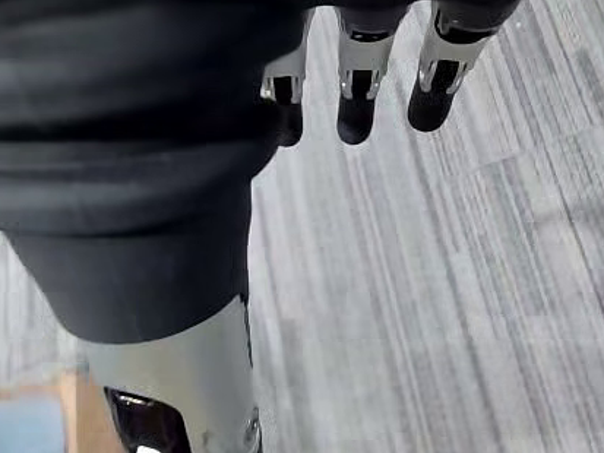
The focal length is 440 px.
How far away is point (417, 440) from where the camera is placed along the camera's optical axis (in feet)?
1.837

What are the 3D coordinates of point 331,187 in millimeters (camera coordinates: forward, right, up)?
(690, 45, 60)

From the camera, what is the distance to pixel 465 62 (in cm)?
14.2

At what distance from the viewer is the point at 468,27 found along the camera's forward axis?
0.116 meters

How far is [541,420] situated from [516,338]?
91 mm

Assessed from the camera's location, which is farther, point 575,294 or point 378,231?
point 378,231

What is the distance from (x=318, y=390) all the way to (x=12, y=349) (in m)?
0.882

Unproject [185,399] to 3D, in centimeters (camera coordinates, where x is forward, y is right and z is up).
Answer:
(6.8, -1.8, -2.7)

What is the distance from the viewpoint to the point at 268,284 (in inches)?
28.40

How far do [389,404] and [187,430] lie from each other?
0.569m

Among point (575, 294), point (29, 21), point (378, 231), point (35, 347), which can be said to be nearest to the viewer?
point (29, 21)

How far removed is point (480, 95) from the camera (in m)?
0.595

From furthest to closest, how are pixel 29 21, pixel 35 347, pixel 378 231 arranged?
pixel 35 347
pixel 378 231
pixel 29 21

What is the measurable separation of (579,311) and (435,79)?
0.463 m

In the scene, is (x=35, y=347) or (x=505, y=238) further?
(x=35, y=347)

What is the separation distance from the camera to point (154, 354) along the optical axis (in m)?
0.063

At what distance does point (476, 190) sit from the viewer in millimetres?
579

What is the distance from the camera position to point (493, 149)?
576 mm

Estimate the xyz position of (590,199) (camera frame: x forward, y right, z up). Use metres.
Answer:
(0.517, 0.326, 0.031)

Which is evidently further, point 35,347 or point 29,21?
point 35,347

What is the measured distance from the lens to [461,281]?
56.9 cm

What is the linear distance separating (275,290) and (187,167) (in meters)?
0.667

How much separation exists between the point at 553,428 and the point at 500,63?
44.5cm
